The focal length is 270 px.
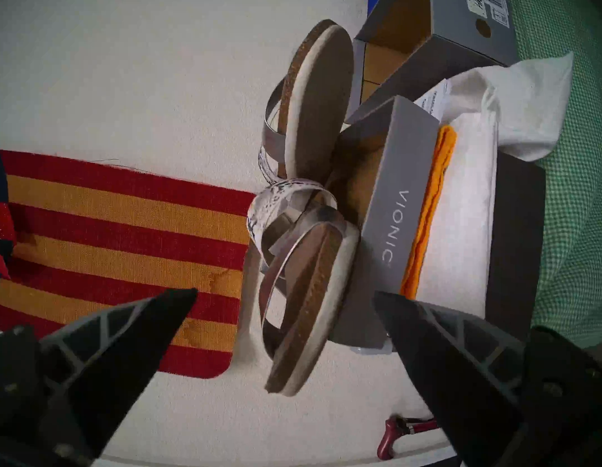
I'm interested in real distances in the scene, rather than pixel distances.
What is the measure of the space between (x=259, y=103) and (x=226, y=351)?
1.515ft

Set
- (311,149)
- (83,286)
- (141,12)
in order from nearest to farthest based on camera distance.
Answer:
(311,149) → (83,286) → (141,12)

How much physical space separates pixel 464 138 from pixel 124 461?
736 mm

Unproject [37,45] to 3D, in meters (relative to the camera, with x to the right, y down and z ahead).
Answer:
(-0.533, -0.384, 0.382)

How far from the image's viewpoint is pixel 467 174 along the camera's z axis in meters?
0.198

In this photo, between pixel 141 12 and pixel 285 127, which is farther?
pixel 141 12

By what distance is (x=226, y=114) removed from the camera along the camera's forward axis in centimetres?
49.2

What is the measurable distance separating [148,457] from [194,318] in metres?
0.312

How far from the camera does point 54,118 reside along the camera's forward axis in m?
0.404

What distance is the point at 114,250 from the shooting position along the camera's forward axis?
0.433 m

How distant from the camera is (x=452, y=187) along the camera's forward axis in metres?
0.206

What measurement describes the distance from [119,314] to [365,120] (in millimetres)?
233

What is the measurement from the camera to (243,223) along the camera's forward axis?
1.600 ft

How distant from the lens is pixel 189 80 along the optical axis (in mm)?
473

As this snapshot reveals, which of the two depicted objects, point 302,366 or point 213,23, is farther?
point 213,23

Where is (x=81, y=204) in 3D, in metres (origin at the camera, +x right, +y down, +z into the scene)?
(-0.382, -0.049, 0.416)

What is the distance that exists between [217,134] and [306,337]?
460 millimetres

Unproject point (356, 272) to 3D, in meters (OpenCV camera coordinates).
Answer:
(0.038, 0.026, 0.183)

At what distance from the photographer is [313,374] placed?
0.530m

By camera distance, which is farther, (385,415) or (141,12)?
(385,415)

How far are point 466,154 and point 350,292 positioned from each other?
0.453 ft

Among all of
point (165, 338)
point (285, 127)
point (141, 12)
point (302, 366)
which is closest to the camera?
point (165, 338)

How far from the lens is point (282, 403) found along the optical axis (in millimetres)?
514
